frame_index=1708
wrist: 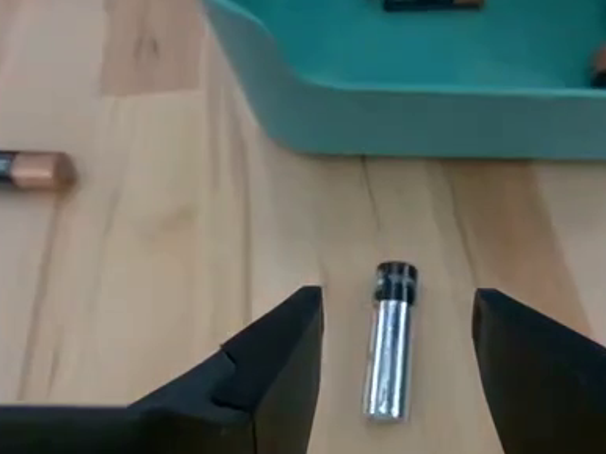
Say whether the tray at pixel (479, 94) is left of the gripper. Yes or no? No.
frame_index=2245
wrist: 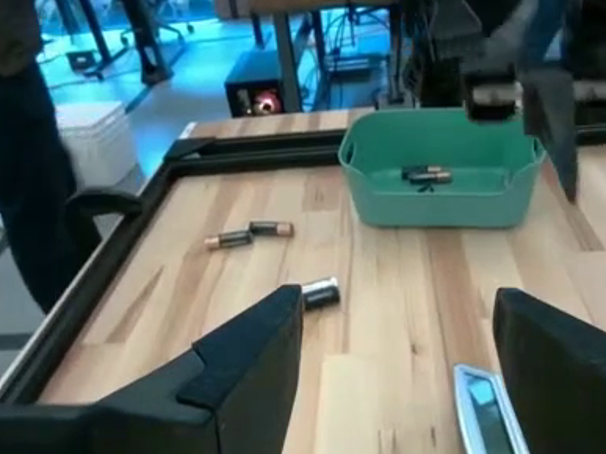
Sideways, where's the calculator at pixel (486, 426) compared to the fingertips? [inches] 2.6 right
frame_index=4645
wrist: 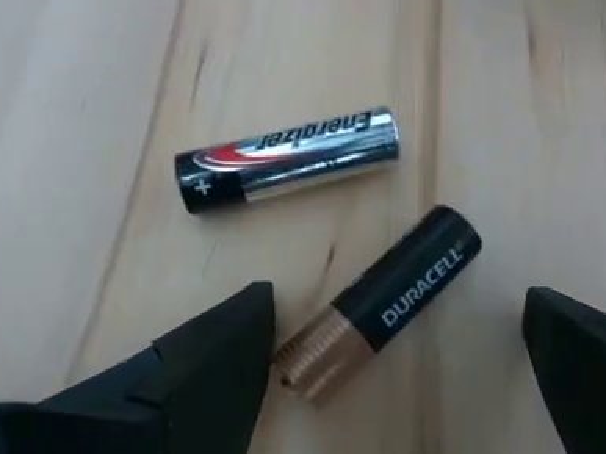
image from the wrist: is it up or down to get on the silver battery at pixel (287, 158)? up
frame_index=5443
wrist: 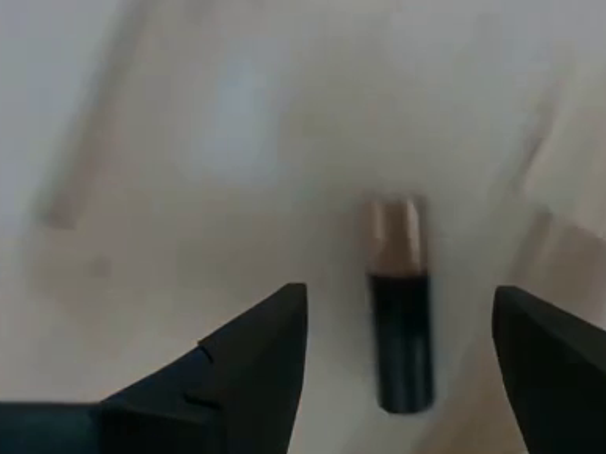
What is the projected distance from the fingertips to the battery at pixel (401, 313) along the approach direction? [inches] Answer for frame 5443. 0.4
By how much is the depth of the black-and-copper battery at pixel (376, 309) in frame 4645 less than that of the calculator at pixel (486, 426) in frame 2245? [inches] 7.8
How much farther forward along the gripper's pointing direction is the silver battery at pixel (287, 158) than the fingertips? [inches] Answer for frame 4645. 0.4
